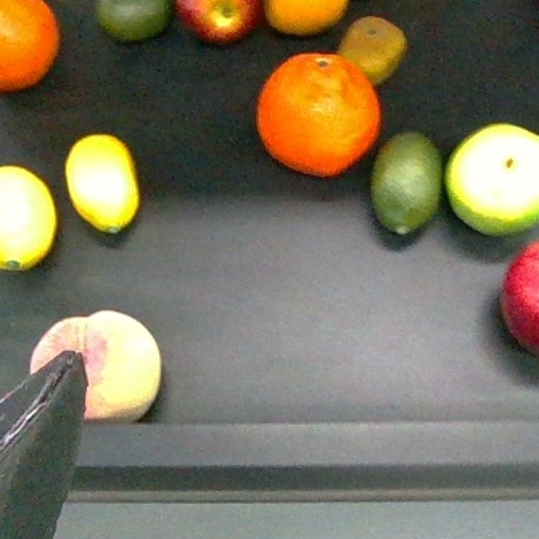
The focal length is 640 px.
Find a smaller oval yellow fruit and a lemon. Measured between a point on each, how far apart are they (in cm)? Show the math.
Smaller oval yellow fruit: at (102, 179), depth ≈ 50.1 cm
Lemon: at (10, 216), depth ≈ 47.8 cm
Difference in the image plane ≈ 6.9 cm
Depth difference = 50.1 - 47.8 = 2.3 cm
Straight-line distance = √(difference in the image plane² + depth difference²) = √(6.9² + 2.3²) = 7.3 cm
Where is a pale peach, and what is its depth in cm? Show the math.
Location: (98, 364)
Opposite edges: (56, 322), (151, 403)
Size in pixels = √((151 - 56)² + (403 - 322)²) = 125 px
Real size ≈ 8.5 cm
Distance from the camera = focal length · real size / size in pixels = 640 · 8.5 / 125 = 43.5 cm
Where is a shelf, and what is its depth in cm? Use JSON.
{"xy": [306, 308], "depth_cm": 48.5}
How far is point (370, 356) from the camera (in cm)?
46.6
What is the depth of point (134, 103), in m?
0.586
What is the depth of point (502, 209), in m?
0.476
